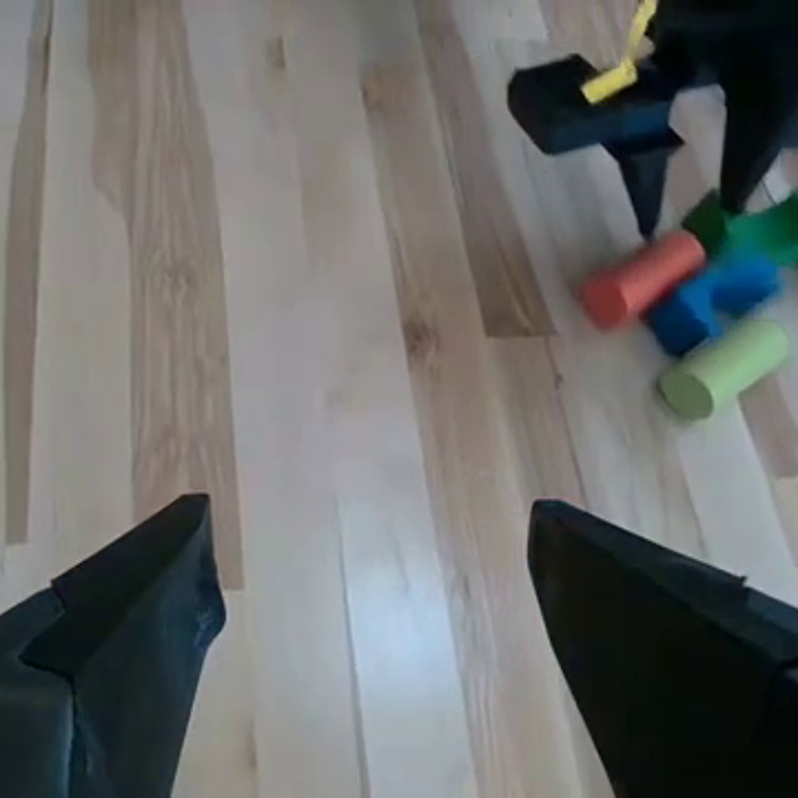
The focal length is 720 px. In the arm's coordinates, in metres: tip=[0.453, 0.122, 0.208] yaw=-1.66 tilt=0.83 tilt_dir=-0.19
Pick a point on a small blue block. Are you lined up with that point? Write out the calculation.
Small blue block: at (737, 284)
Where the gripper would land if it went straight down: (287, 674)
Offset right in the picture ≈ 0.236 m
Offset up in the picture ≈ 0.194 m
Picture right, in the arm's axes = (cos(yaw), sin(yaw)) = (cos(-1.66), sin(-1.66)) = (-0.089, -0.996)
Picture up, in the arm's axes = (-sin(yaw), cos(yaw)) = (0.996, -0.089)
Move = offset right × picture right + offset up × picture up = 0.236 × (-0.089, -0.996) + 0.194 × (0.996, -0.089) = (0.172, -0.252) m
Goal = tip + move = (0.453, 0.122) + (0.172, -0.252) = (0.625, -0.130) m
Distance to move = √(0.172² + (-0.252)²) = 0.305 m
Lined up (within 0.02 m)? 0.305 ≥ 0.02, so no
